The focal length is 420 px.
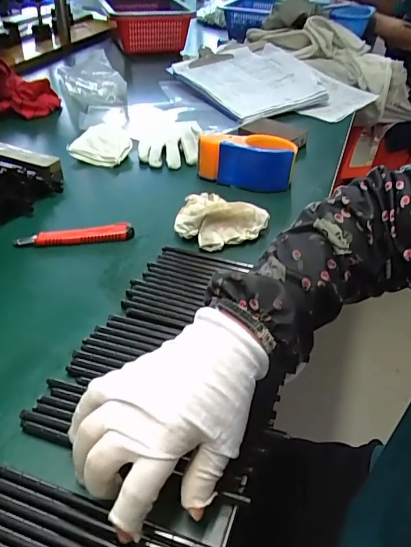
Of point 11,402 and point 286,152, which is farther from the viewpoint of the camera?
point 286,152

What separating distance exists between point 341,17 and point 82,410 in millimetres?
1541

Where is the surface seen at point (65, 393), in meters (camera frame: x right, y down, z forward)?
(-0.112, 0.096, 0.340)

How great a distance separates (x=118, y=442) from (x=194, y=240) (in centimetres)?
29.8

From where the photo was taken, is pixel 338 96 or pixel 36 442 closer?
pixel 36 442

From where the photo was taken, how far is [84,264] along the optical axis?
0.476 m

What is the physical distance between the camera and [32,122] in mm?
846

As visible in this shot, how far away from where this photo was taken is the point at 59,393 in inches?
13.38

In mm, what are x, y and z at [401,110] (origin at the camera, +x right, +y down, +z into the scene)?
(781, -648, 1689)

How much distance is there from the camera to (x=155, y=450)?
0.245 m

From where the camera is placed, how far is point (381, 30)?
62.35 inches

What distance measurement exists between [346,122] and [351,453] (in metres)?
0.658

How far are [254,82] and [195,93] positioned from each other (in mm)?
135

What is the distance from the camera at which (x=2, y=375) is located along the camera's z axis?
35.8 centimetres

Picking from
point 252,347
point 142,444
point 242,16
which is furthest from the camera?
point 242,16

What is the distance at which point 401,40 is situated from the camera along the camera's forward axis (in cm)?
158.4

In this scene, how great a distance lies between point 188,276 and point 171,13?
112.5 centimetres

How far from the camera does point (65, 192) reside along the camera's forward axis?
60.9 cm

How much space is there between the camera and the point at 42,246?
0.503m

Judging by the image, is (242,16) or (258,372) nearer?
(258,372)

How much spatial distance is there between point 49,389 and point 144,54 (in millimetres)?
1194

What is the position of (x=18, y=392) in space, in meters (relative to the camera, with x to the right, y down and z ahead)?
(-0.152, 0.097, 0.346)

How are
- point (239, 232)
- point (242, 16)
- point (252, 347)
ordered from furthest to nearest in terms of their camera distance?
1. point (242, 16)
2. point (239, 232)
3. point (252, 347)
